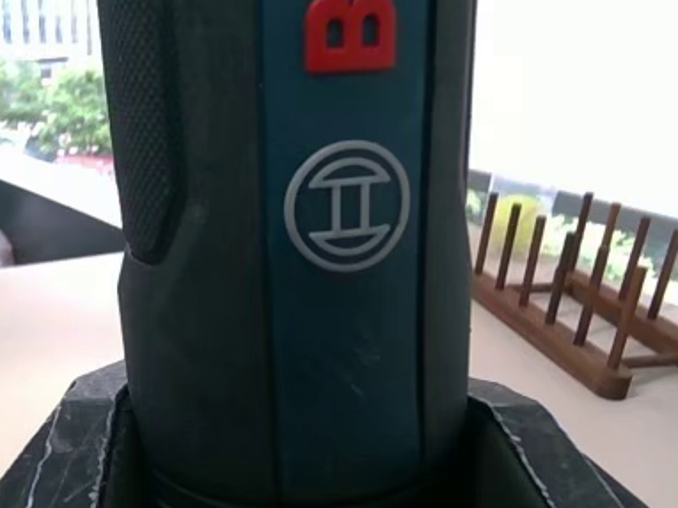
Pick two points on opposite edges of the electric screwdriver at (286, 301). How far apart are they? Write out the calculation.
Actual size ≈ 3.6 cm
Opposite edges: (121, 301), (467, 301)
Size in pixels = 467 - 121 = 346 px
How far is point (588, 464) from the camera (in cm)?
6.8
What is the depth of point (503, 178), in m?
0.90
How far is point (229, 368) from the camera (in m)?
0.07
